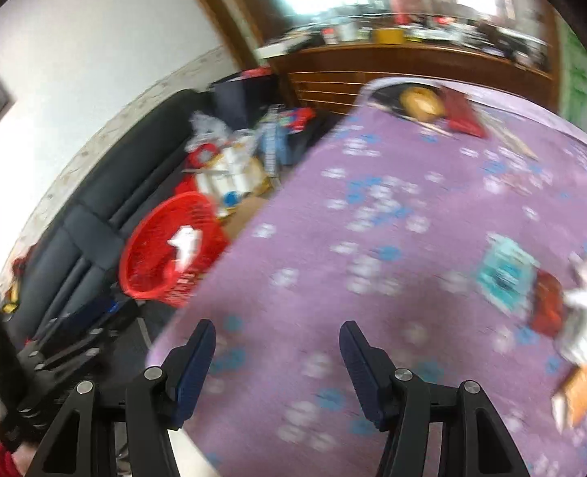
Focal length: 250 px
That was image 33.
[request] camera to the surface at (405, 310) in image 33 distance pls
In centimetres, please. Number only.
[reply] 21.9
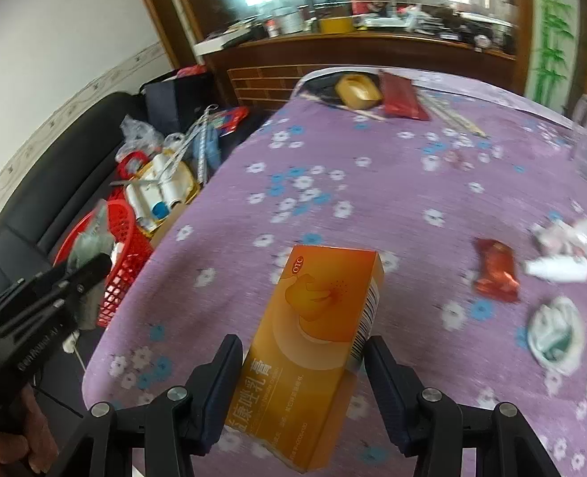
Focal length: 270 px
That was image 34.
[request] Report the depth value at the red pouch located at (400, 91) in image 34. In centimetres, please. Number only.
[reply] 43.0
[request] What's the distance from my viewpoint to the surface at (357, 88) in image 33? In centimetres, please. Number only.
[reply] 83.1
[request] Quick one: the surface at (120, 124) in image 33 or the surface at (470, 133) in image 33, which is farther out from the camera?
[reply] surface at (120, 124) in image 33
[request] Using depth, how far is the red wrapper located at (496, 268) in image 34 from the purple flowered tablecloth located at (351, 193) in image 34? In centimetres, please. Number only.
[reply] 18.5
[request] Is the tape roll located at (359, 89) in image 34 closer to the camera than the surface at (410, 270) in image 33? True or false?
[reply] false
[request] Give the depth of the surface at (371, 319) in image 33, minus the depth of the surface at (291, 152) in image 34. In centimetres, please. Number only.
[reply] -17.5
